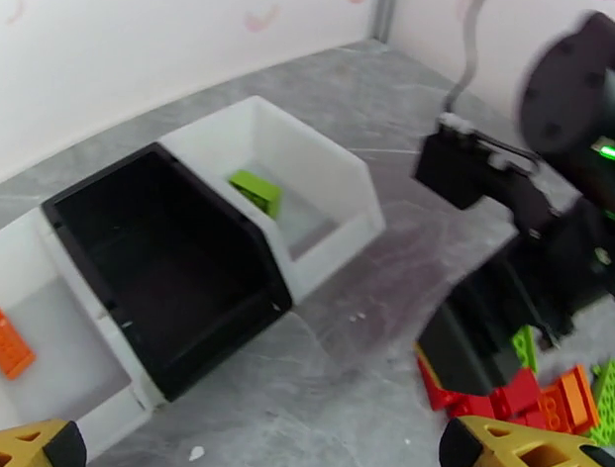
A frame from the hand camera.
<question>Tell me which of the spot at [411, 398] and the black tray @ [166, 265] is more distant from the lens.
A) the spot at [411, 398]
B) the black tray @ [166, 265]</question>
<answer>B)</answer>
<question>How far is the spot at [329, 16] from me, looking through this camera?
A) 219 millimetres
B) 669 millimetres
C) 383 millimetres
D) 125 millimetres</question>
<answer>B)</answer>
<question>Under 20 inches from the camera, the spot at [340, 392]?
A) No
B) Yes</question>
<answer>B)</answer>
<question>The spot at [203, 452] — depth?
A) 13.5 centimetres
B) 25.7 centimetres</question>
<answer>B)</answer>
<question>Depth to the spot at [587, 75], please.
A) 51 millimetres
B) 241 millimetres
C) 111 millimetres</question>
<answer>C)</answer>
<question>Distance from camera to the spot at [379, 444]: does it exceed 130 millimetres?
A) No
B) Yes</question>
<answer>B)</answer>
